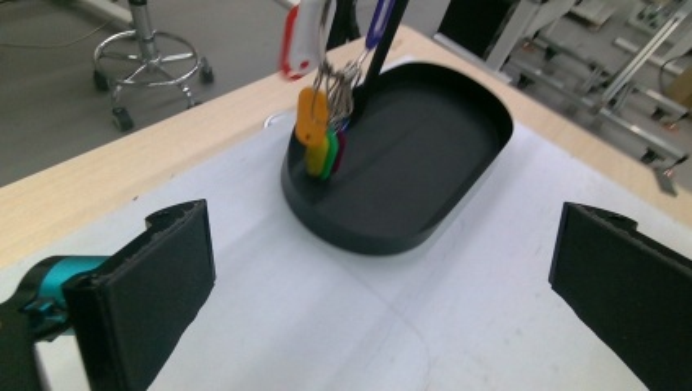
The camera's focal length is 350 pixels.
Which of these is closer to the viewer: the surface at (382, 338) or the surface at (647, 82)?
the surface at (382, 338)
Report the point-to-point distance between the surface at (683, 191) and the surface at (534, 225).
0.296 meters
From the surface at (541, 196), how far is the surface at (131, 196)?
0.394 meters
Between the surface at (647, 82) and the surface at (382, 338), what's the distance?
3.000 meters
